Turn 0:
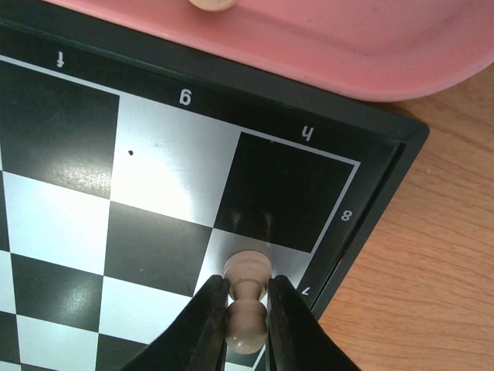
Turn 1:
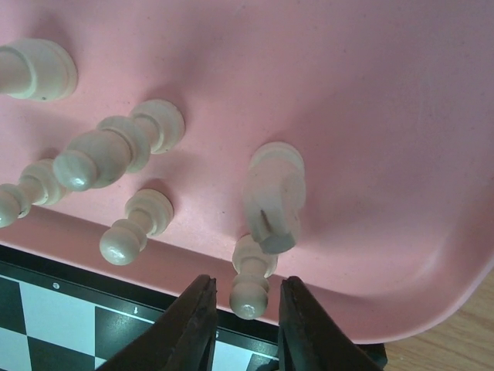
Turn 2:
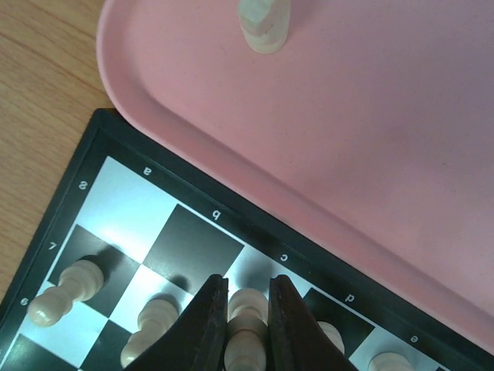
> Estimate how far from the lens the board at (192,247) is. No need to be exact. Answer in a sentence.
Along the camera's viewing axis, the board at (192,247) is 0.12 m out.
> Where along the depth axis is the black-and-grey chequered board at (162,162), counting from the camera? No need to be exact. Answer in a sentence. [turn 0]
Looking through the camera, the black-and-grey chequered board at (162,162) is about 0.08 m away.
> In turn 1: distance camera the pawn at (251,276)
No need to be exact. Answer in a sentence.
The camera is separated from the pawn at (251,276) by 0.09 m.
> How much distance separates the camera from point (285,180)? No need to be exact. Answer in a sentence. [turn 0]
From where the picture was taken, point (285,180) is about 0.08 m away.
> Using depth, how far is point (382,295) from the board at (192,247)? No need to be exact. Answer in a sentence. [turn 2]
In the real scene, point (382,295) and the board at (192,247) are separated by 0.08 m, point to point.
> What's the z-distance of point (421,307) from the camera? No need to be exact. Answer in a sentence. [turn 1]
Seen from the camera, point (421,307) lies at a depth of 0.10 m.
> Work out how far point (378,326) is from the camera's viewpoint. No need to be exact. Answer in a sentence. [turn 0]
From the lens, point (378,326) is about 0.13 m away.
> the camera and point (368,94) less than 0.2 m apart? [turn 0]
yes
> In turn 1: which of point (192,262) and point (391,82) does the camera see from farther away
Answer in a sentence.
Of the pair point (192,262) and point (391,82), the one farther out is point (192,262).
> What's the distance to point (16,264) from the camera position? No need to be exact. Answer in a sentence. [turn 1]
The camera is separated from point (16,264) by 0.11 m.
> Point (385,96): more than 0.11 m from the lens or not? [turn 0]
no
